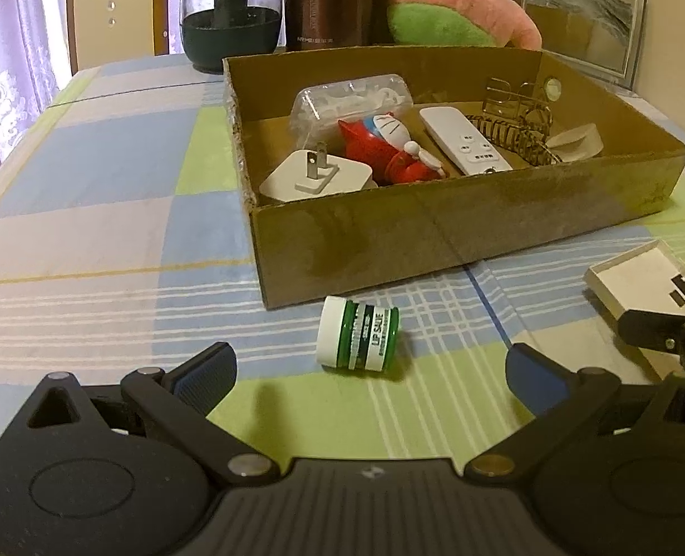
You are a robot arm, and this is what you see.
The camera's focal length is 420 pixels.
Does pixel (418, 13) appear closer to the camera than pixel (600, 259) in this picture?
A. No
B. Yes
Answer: A
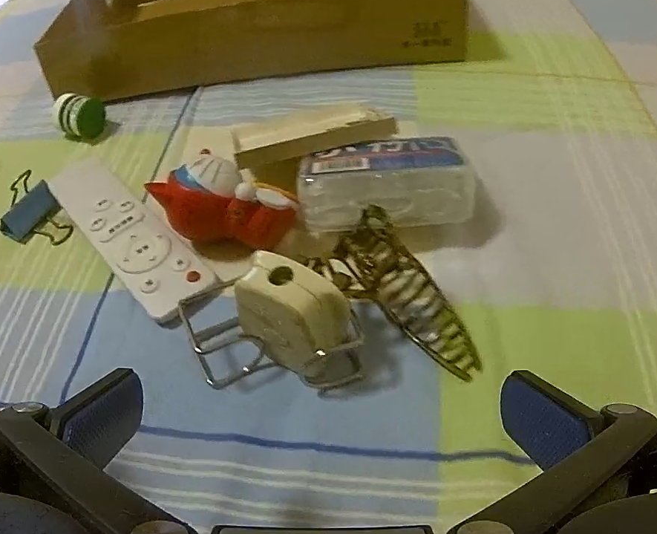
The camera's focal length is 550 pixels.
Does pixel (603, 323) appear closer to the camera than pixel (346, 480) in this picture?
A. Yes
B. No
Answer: B
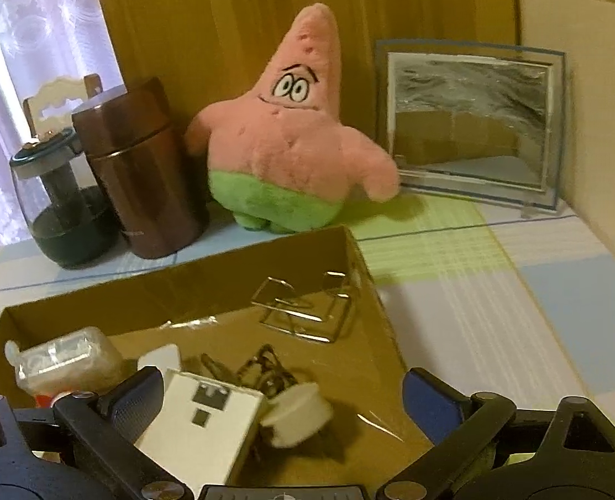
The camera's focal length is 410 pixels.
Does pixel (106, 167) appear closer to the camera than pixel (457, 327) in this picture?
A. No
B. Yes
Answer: A
